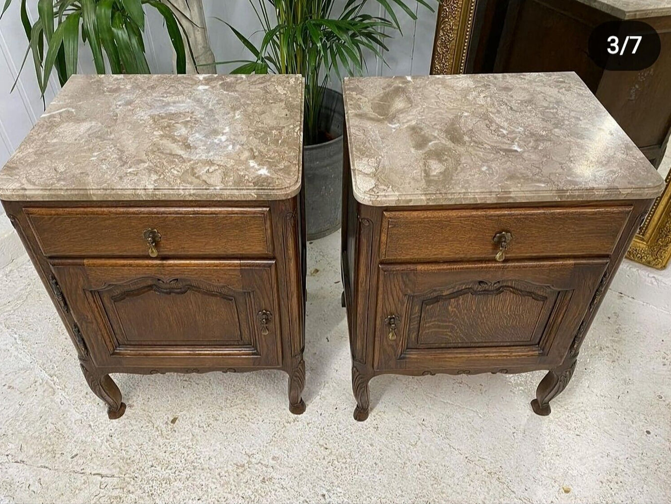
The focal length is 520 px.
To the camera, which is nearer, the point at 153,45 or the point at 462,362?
the point at 462,362

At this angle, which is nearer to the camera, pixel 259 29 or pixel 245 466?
pixel 245 466

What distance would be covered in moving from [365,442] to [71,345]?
0.84m

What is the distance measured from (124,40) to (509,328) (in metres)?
1.02

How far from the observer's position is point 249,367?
1.10m

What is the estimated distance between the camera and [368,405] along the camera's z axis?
1.22 meters

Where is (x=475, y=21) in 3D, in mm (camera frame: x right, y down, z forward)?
(377, -621, 1412)

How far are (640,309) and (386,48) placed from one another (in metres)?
1.05

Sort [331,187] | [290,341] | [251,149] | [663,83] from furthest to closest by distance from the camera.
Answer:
1. [331,187]
2. [663,83]
3. [290,341]
4. [251,149]

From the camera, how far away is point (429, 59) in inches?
64.7

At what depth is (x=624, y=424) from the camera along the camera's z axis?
1269 mm

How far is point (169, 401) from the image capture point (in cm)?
128

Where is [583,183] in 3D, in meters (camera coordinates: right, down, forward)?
(0.39, -0.11, 0.83)

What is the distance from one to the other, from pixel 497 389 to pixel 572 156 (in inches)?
26.5

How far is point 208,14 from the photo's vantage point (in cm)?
164

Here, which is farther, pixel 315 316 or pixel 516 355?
pixel 315 316

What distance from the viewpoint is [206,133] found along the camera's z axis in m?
0.94

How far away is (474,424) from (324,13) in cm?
112

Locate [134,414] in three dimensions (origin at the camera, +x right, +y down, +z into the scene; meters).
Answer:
(-0.49, 0.39, 1.26)

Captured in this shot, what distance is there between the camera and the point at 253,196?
813 millimetres

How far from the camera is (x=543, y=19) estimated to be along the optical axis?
4.39 feet

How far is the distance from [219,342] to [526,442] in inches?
29.4

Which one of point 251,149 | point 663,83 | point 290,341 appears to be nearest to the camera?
point 251,149
